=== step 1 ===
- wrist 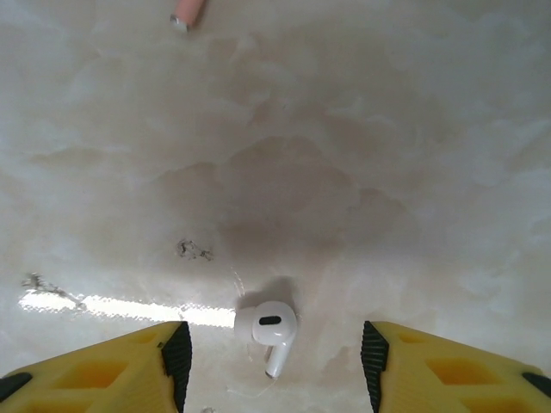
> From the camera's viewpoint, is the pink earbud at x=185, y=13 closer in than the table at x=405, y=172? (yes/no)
Yes
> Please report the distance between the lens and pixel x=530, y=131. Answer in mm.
122 mm
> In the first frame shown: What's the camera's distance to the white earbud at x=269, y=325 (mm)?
115 mm
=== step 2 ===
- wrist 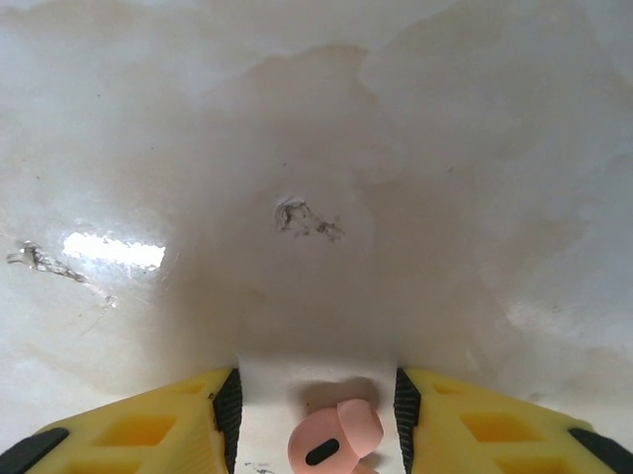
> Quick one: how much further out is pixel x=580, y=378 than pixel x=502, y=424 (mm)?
21 mm
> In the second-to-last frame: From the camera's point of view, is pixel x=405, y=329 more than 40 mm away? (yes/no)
Yes
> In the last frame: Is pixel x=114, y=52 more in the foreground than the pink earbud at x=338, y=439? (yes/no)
Yes
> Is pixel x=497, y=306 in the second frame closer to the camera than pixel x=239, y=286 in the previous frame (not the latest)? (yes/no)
Yes
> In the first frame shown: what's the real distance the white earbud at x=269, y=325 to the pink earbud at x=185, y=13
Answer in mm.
101 mm
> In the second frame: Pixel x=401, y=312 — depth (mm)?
83 mm
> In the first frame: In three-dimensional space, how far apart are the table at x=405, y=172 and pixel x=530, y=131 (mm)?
49 mm
